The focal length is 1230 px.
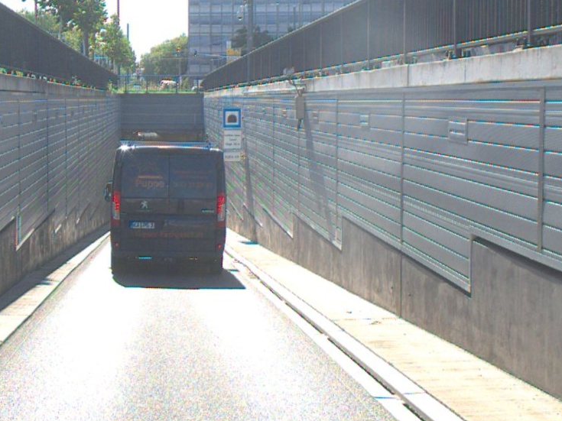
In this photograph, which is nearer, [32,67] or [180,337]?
[180,337]

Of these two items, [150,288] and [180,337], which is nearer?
[180,337]

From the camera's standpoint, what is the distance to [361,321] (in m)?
14.2

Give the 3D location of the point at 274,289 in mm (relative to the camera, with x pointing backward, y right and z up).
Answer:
(-18997, -113, -1161)

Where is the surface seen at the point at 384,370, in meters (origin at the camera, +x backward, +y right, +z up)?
(-10.50, 0.86, -1.27)

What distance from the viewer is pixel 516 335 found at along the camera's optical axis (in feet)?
32.6

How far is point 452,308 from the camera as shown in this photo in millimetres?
12046

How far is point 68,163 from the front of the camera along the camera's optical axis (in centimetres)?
2893

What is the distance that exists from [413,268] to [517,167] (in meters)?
4.07

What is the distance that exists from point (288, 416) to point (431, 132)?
5088mm

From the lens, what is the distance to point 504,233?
1026 centimetres

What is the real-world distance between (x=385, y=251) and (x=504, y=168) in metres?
5.26

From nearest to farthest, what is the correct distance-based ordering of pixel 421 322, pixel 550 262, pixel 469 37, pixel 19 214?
pixel 550 262 < pixel 469 37 < pixel 421 322 < pixel 19 214

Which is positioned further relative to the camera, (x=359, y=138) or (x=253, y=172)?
(x=253, y=172)

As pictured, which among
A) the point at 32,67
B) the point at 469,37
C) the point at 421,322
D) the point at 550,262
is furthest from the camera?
the point at 32,67

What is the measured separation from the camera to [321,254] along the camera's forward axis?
69.5 ft

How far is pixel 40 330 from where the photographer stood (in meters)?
12.9

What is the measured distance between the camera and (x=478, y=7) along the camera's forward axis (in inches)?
467

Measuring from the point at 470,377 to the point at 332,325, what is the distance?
13.1 ft

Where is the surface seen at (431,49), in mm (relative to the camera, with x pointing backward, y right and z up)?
(-13751, 1653, 1702)

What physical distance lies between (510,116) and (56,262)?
15911 millimetres

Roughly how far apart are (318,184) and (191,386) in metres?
12.3

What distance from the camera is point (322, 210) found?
21.1 meters
